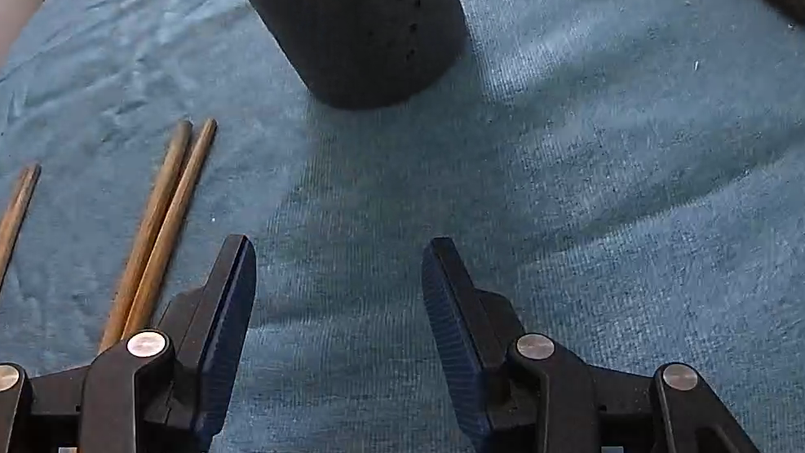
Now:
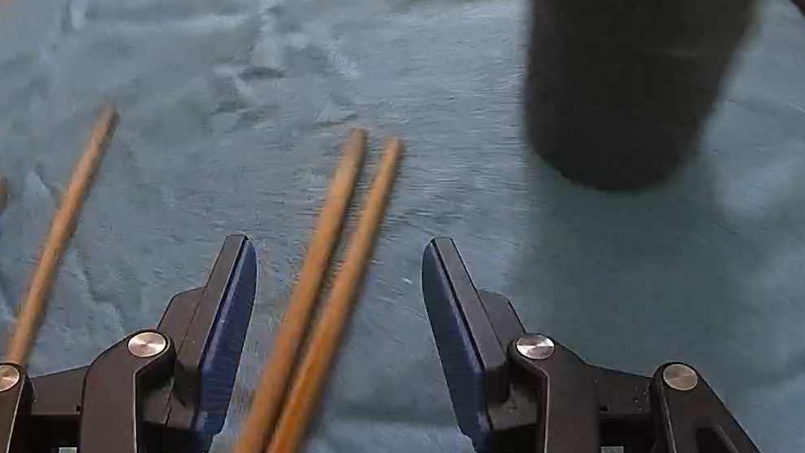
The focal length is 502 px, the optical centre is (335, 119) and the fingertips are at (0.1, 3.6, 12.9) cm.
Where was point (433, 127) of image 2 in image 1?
[241, 104]
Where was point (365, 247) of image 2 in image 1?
[184, 203]
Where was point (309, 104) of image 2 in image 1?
[161, 117]
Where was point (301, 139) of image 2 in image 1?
[152, 143]
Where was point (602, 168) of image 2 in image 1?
[369, 91]
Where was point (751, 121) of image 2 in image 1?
[533, 6]
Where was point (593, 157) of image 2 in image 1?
[359, 85]
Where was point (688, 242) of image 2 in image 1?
[455, 128]
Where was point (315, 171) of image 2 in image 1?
[158, 161]
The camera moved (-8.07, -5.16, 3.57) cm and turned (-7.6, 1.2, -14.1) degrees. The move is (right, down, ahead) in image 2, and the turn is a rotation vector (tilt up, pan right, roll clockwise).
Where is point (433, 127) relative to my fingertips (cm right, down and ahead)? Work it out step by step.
Match in image 1: (241, 104)
Lens distortion: small
Without the rotation = (241, 104) rotated by (7.6, -1.2, 14.1) degrees = (243, 13)
Parallax in x = 243 - 433 = -190 px
Pixels from centre = 243 - 335 = -92 px
Depth = (focal length * move right - pixels from centre * move ahead) / parallax = (502 * (-8.07) - (-92) * 3.57) / (-190) = (-4051.14 - (-328.44)) / (-190) = -3722.7 / (-190) = 19.6 cm
Right of the camera = (x - centre x) * depth / focal length = (433 - 335) * 19.6 / 502 = 3.8 cm
Down from the camera = (y - centre y) * depth / focal length = (127 - 119) * 19.6 / 502 = 0.3 cm
From the fingertips = (right, down, depth) - fingertips = (3.8, 0.3, 19.6) - (0.1, 3.6, 12.9) = (3.7, -3.3, 6.7) cm
If I closed now, would that point be between the fingertips? no
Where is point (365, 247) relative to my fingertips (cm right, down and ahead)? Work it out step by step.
Match in image 1: (184, 203)
Lens distortion: small
Without the rotation = (184, 203) rotated by (7.6, -1.2, 14.1) degrees = (166, 96)
Parallax in x = 166 - 365 = -199 px
Pixels from centre = 166 - 335 = -169 px
Depth = (focal length * move right - pixels from centre * move ahead) / parallax = (502 * (-8.07) - (-169) * 3.57) / (-199) = (-4051.14 - (-603.33)) / (-199) = -3447.81 / (-199) = 17.3 cm
Right of the camera = (x - centre x) * depth / focal length = (365 - 335) * 17.3 / 502 = 1.0 cm
Down from the camera = (y - centre y) * depth / focal length = (247 - 119) * 17.3 / 502 = 4.4 cm
From the fingertips = (right, down, depth) - fingertips = (1.0, 4.4, 17.3) - (0.1, 3.6, 12.9) = (0.9, 0.8, 4.4) cm
If I closed now, would that point be between the fingertips? no
